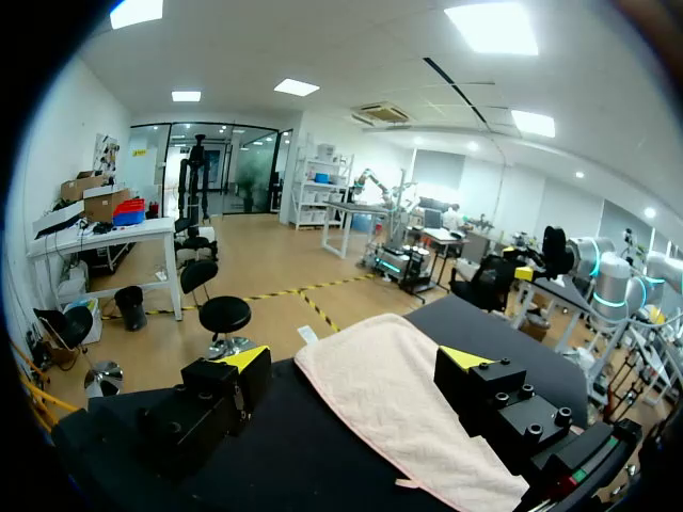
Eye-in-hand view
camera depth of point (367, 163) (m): 4.0
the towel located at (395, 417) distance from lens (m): 0.3
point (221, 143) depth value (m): 3.2
